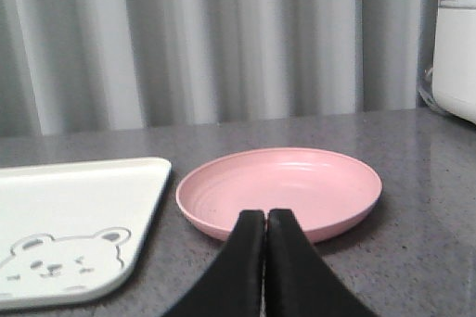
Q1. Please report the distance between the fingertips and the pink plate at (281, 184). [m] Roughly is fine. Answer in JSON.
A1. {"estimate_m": 0.38}

